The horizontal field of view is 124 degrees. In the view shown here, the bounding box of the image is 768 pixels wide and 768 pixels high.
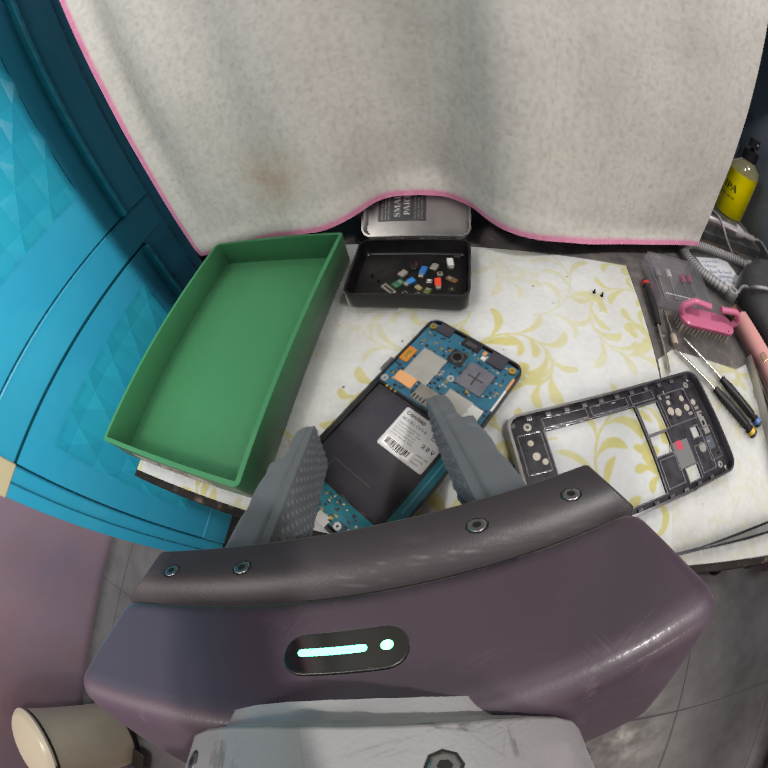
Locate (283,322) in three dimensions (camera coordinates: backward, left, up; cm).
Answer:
(-24.9, 7.4, 4.5)

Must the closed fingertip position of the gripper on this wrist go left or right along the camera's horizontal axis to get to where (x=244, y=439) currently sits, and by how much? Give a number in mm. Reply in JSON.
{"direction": "left", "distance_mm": 81}

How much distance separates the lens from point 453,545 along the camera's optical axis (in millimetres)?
60

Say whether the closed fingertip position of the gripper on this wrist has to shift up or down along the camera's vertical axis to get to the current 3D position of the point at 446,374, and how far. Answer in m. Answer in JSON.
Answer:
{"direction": "up", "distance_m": 0.031}

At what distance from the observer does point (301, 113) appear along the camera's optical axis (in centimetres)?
18.4

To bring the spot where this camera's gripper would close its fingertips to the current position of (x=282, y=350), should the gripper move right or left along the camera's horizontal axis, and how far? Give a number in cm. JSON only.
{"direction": "left", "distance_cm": 6.5}

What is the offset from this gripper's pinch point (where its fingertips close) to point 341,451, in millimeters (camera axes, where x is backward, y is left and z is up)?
(-8, 19, -12)

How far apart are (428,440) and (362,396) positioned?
0.153 ft

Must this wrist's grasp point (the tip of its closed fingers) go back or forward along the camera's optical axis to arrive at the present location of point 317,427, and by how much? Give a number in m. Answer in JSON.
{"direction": "forward", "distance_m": 0.021}

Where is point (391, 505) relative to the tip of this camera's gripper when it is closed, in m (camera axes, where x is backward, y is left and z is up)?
(0.012, -0.008, -0.036)

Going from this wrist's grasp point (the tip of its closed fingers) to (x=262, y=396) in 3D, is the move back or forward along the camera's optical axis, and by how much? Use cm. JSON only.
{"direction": "forward", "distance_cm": 3.4}

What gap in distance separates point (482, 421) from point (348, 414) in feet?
0.247

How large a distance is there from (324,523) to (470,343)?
5.27 inches

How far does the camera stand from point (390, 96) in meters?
0.188

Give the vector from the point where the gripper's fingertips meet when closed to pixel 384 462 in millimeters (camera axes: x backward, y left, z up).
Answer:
(-1, -5, -16)

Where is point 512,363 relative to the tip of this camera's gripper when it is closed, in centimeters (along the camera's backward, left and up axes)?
(-1.8, -8.1, 3.8)

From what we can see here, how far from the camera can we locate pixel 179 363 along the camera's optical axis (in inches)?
9.77

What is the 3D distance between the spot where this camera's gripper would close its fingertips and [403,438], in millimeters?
17

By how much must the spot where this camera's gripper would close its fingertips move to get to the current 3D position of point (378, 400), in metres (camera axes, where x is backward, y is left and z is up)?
(-0.021, -0.001, 0.016)

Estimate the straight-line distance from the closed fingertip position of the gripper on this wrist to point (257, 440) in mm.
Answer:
63
